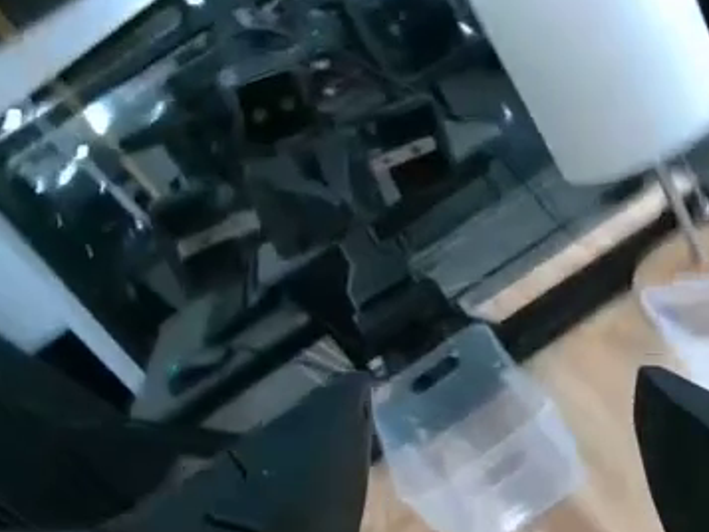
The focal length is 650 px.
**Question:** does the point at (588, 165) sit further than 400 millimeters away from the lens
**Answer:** yes

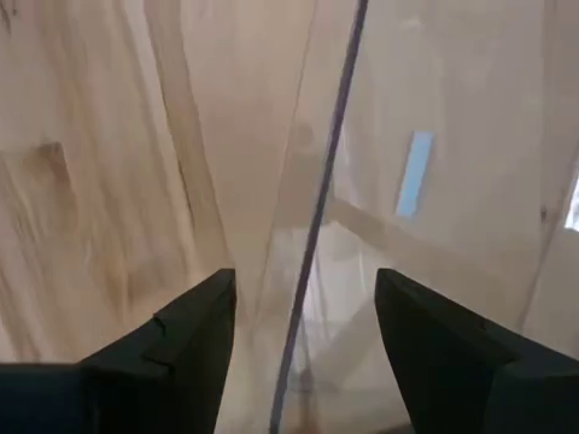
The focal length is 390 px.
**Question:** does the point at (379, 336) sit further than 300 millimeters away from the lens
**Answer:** no

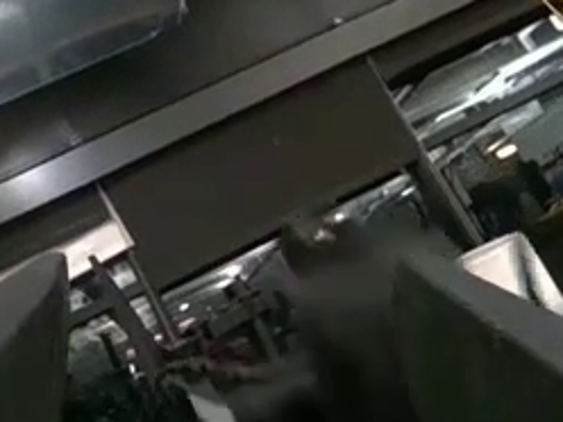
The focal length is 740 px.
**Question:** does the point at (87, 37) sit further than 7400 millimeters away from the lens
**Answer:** no

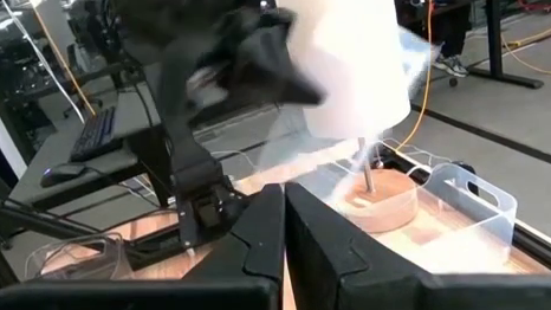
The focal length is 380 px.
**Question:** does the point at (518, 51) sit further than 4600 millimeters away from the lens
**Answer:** no

